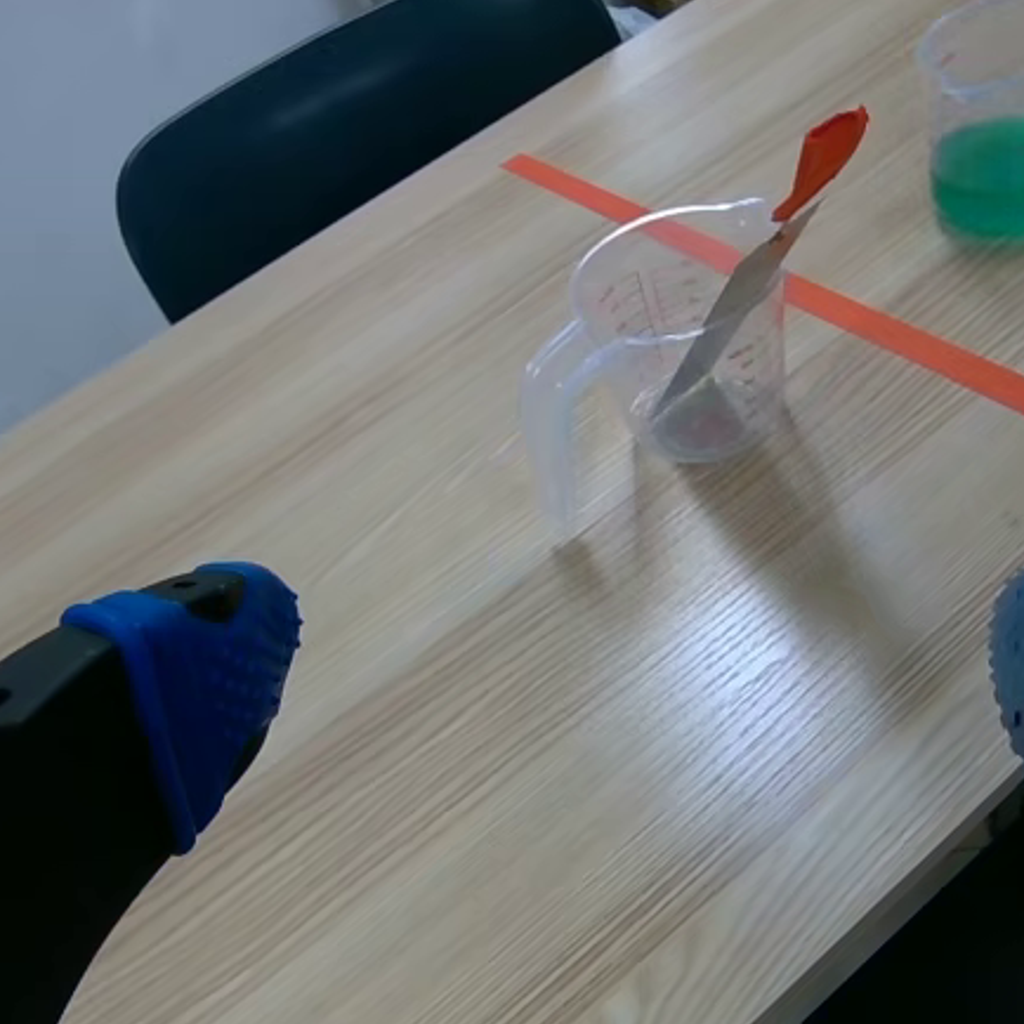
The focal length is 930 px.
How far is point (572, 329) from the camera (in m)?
0.380
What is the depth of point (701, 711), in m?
0.352
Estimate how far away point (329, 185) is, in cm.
75.1
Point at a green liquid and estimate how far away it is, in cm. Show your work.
Pixel: (1006, 175)
Endpoints: (1013, 119), (1013, 239)
Apparent size = 239 - 119 = 120 px
True size ≈ 5.9 cm
Distance = focal length * true size / apparent size = 930 * 5.9 / 120 = 45.7 cm
